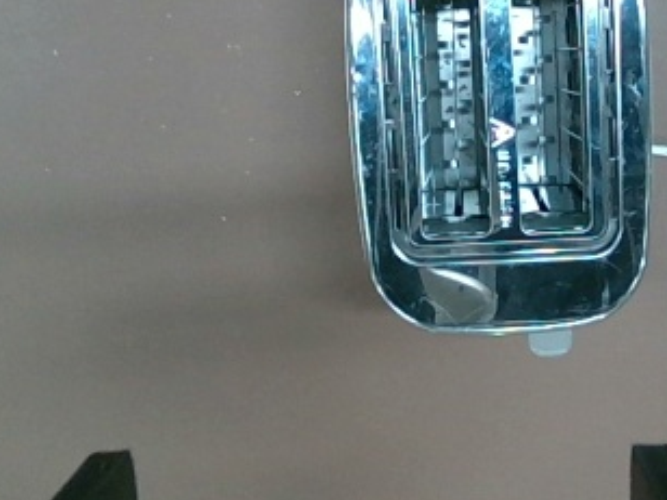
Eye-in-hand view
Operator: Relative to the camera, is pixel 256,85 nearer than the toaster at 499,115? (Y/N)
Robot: N.
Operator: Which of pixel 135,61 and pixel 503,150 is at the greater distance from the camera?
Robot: pixel 135,61
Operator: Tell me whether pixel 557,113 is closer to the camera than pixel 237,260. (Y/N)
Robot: Y.
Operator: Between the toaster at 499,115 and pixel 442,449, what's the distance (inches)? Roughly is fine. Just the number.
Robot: 13
